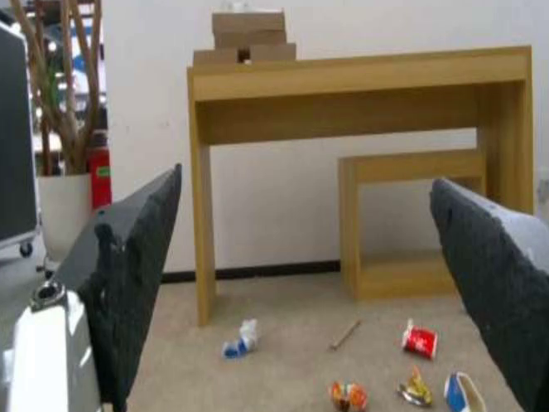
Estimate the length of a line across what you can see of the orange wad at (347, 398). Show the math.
True span ≈ 8.9 cm
Opposite edges: (331, 398), (367, 398)
Span in the image = 367 - 331 = 36 px
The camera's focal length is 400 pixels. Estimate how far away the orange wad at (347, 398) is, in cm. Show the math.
Depth = focal length · true span / span in the image = 400 · 8.9 / 36 = 98.9 cm
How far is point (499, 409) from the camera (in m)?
0.97
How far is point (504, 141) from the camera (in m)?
1.69
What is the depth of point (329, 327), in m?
1.49
